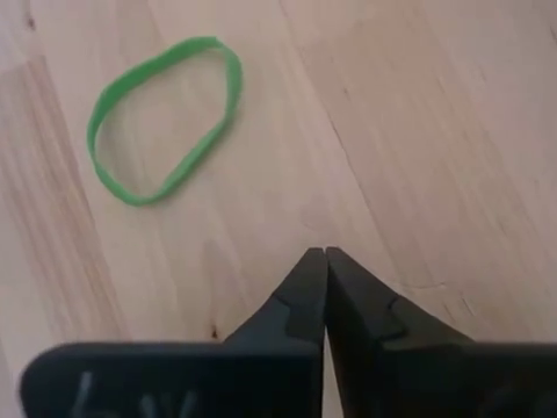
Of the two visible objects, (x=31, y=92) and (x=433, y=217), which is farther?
(x=31, y=92)

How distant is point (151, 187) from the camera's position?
138mm

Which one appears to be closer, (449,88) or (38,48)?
(449,88)

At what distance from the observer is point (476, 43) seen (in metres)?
0.13

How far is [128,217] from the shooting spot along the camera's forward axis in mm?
137

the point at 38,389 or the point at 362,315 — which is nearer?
the point at 38,389

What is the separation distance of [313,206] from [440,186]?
0.139 feet

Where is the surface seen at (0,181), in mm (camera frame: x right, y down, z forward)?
(-107, -10, 147)

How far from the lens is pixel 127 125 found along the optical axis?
14.3 cm

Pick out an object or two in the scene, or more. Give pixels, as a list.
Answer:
- green band (163, 119)

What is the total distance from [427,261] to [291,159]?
0.185 ft

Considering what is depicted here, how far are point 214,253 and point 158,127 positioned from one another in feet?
0.17

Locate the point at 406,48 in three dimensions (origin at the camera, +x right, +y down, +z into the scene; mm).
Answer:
(46, -57, 132)

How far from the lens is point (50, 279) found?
138mm

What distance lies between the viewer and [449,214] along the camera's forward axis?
12.2 cm

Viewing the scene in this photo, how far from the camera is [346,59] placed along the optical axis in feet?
0.44

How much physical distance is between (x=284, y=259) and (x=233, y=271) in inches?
0.70

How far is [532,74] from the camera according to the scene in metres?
0.12
